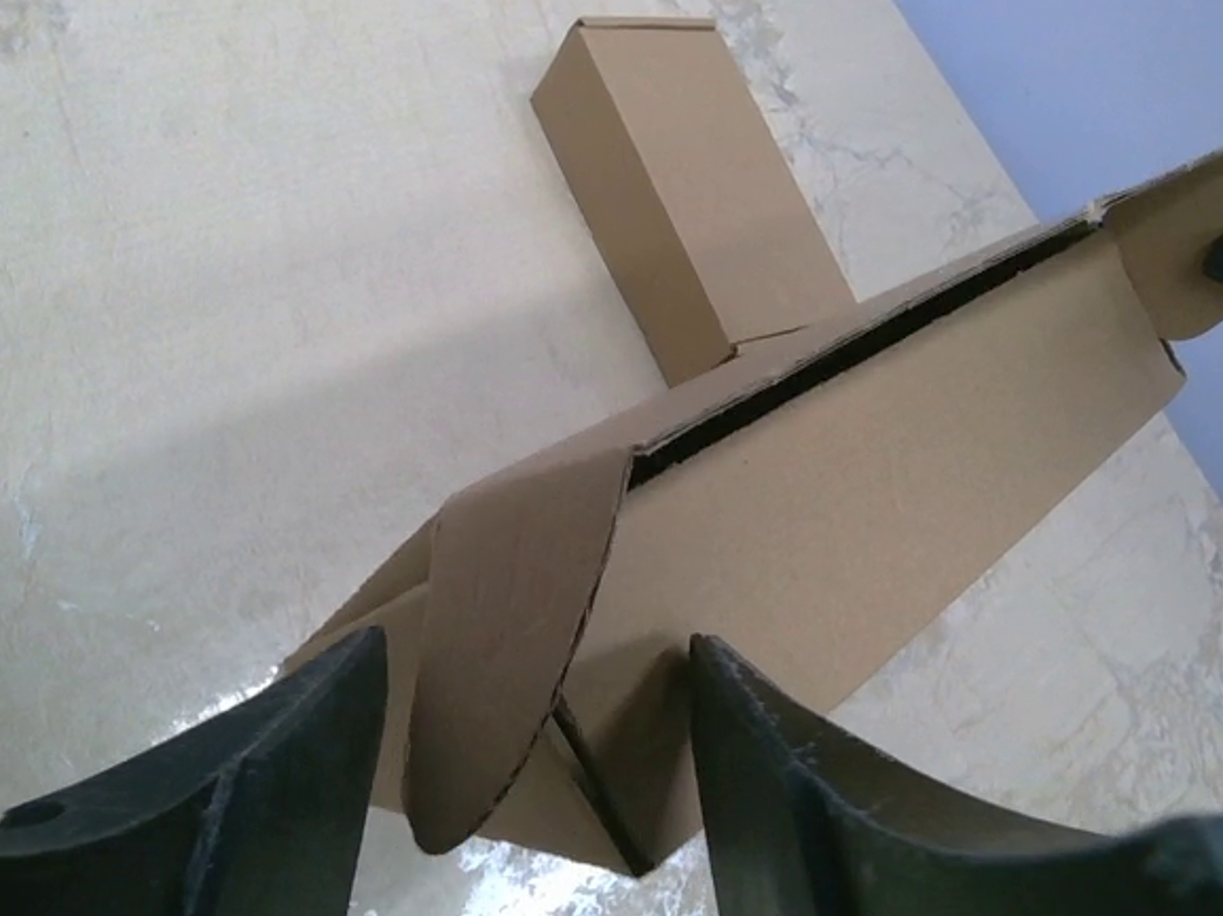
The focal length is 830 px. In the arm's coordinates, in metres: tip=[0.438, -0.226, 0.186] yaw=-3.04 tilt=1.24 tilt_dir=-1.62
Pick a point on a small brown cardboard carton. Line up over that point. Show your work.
Small brown cardboard carton: pixel (800, 506)
Where the gripper would land: (360, 739)
Offset right in the picture: about 0.055 m
Offset up in the picture: about 0.033 m
Picture right, in the arm's axes = (cos(yaw), sin(yaw)) = (cos(-3.04), sin(-3.04)) = (-0.995, -0.101)
Picture up, in the arm's axes = (-sin(yaw), cos(yaw)) = (0.101, -0.995)
Move = offset right * picture right + offset up * picture up = 0.055 * (-0.995, -0.101) + 0.033 * (0.101, -0.995) = (-0.051, -0.038) m
New position = tip + move = (0.438, -0.226) + (-0.051, -0.038) = (0.387, -0.264) m
Length of the move = sqrt((-0.051)^2 + (-0.038)^2) = 0.064 m
Already lined up (within 0.02 m)? 0.064 >= 0.02, so no
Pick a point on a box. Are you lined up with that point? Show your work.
Box: pixel (720, 259)
Where the gripper would land: (360, 739)
Offset right in the picture: about 0.133 m
Offset up in the picture: about 0.215 m
Picture right, in the arm's axes = (cos(yaw), sin(yaw)) = (cos(-3.04), sin(-3.04)) = (-0.995, -0.101)
Picture up, in the arm's axes = (-sin(yaw), cos(yaw)) = (0.101, -0.995)
Move = offset right * picture right + offset up * picture up = 0.133 * (-0.995, -0.101) + 0.215 * (0.101, -0.995) = (-0.111, -0.227) m
New position = tip + move = (0.438, -0.226) + (-0.111, -0.227) = (0.327, -0.453) m
Length of the move = sqrt((-0.111)^2 + (-0.227)^2) = 0.253 m
Lined up (within 0.02 m)? 0.253 >= 0.02, so no
